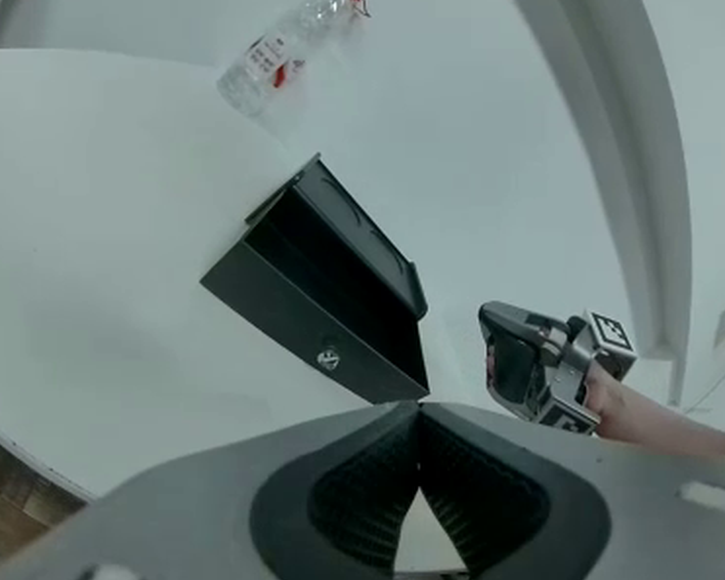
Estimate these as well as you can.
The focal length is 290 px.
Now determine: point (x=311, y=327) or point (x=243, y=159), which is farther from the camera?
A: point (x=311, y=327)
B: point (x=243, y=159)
B

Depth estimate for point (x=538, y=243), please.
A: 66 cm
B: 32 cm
A

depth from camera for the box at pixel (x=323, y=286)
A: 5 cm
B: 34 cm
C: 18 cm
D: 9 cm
B

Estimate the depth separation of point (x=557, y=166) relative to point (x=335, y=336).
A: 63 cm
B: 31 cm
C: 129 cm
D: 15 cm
B

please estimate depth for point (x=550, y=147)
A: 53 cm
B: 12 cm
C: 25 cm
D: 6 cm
A

